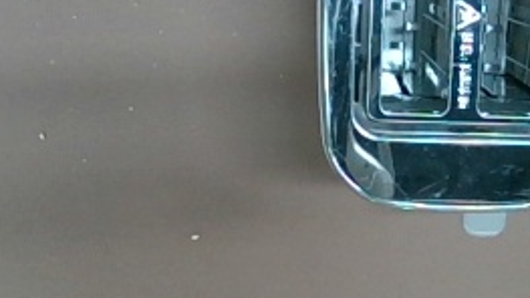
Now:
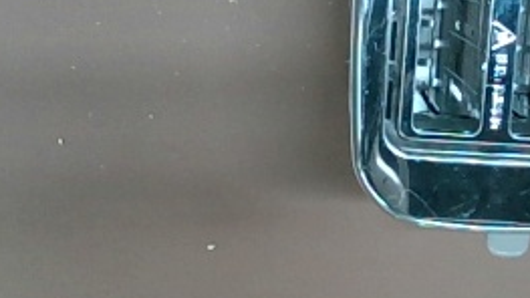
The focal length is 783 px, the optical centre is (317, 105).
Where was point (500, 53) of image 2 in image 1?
[465, 32]
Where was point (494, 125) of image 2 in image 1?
[462, 105]
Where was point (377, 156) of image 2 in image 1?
[350, 139]
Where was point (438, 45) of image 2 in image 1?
[410, 28]
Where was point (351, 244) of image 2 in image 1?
[334, 230]
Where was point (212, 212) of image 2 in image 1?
[195, 202]
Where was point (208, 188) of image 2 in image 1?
[190, 178]
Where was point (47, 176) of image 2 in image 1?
[30, 171]
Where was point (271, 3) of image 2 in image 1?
out of view
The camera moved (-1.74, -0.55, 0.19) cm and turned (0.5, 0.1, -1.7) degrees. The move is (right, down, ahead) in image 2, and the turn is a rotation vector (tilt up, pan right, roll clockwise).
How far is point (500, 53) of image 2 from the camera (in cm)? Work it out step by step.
Match in image 1: (465, 32)
Lens distortion: small
Corrected for the turn = (465, 32) rotated by (-0.5, -0.1, 1.7) degrees = (465, 43)
Shift in x = 465 - 500 = -35 px
Pixels from centre = 465 - 317 = 148 px
Depth = (focal length × move right - pixels from centre × move ahead) / shift = (783 × (-1.74) - 148 × 0.19) / (-35) = (-1362.42 - 28.12) / (-35) = -1390.54 / (-35) = 39.7 cm
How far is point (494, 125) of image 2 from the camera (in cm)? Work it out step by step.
Match in image 1: (462, 105)
Lens distortion: small
Corrected for the turn = (462, 105) rotated by (-0.5, -0.1, 1.7) degrees = (460, 116)
Shift in x = 460 - 494 = -34 px
Pixels from centre = 460 - 317 = 143 px
Depth = (focal length × move right - pixels from centre × move ahead) / shift = (783 × (-1.74) - 143 × 0.19) / (-34) = (-1362.42 - 27.17) / (-34) = -1389.59 / (-34) = 40.9 cm
